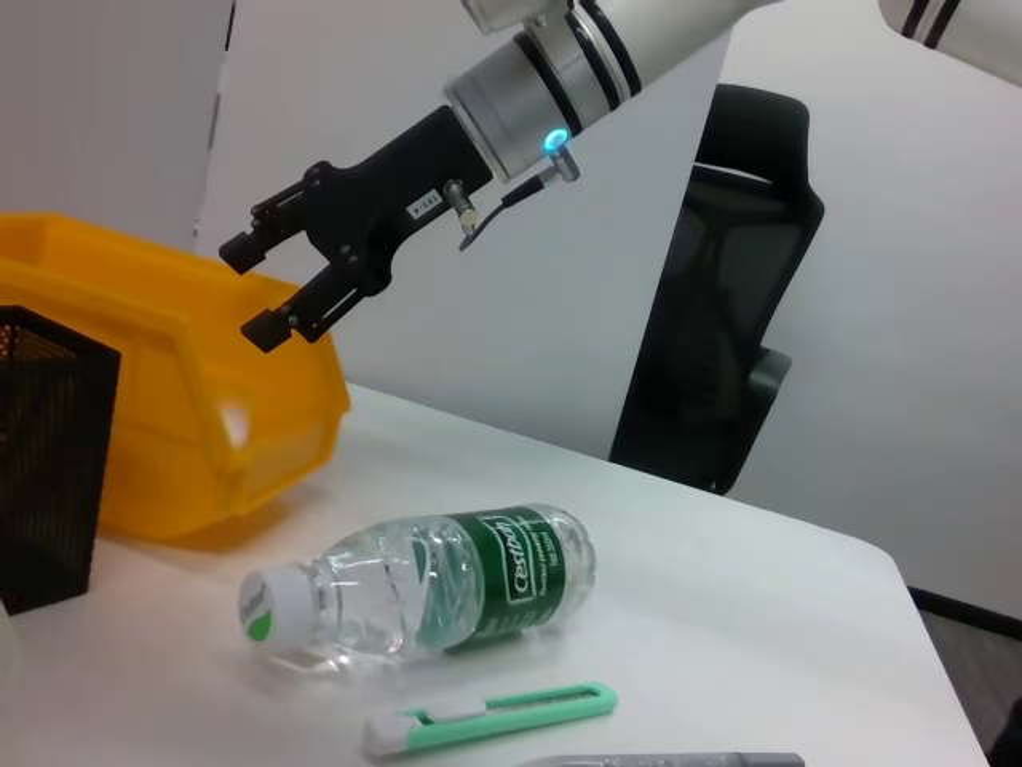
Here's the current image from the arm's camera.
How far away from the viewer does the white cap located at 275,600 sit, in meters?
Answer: Around 0.378 meters.
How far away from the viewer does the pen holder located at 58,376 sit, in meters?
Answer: Around 0.375 meters.
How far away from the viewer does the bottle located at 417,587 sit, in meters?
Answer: Around 0.415 meters.
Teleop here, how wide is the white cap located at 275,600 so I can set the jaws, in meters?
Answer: Approximately 0.032 meters.
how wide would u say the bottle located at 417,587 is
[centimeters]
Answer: Around 5.8 centimeters, I'd say.
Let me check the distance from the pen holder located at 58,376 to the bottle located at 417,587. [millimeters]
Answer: Straight line: 166 millimeters.
